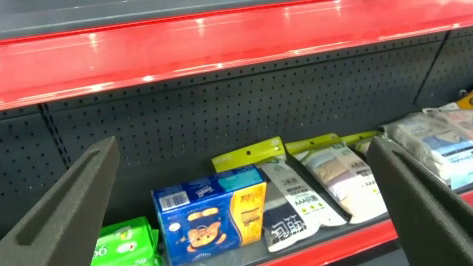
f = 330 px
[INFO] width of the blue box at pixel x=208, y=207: 15.6cm
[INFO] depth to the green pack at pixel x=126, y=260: 44.4cm
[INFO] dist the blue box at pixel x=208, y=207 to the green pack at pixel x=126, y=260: 13.3cm
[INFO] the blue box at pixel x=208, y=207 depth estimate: 46.2cm
